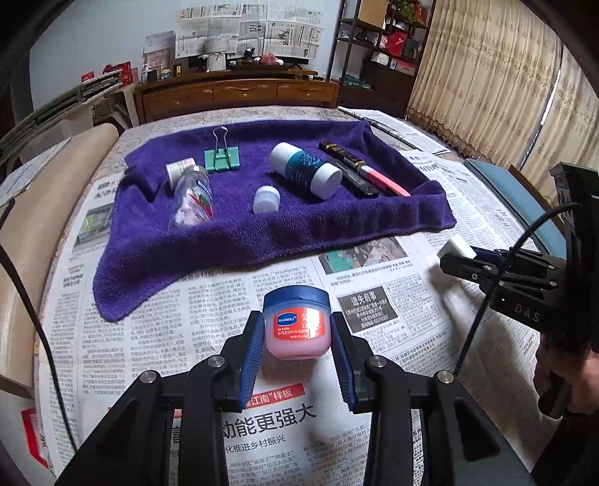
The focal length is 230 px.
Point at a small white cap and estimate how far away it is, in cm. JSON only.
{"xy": [267, 199], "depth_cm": 18.9}
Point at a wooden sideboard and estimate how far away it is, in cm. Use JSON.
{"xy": [240, 94], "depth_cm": 153.7}
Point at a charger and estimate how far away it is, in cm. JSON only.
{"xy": [458, 247], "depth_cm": 16.7}
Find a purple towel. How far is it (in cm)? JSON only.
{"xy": [240, 232], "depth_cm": 15.2}
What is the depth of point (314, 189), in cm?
21.6
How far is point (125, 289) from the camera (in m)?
0.136
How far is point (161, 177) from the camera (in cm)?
22.2
